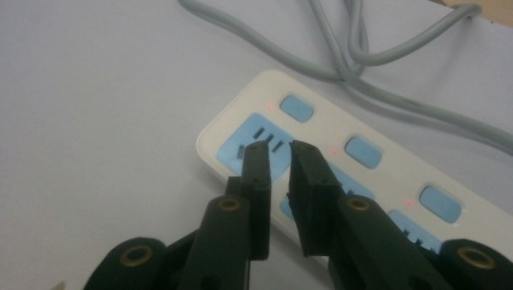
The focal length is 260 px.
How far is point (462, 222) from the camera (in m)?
0.120
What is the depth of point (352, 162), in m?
0.133
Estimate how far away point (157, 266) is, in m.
0.054
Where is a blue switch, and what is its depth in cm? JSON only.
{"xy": [294, 105], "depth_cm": 14.7}
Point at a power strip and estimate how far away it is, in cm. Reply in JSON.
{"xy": [278, 112], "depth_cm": 14.6}
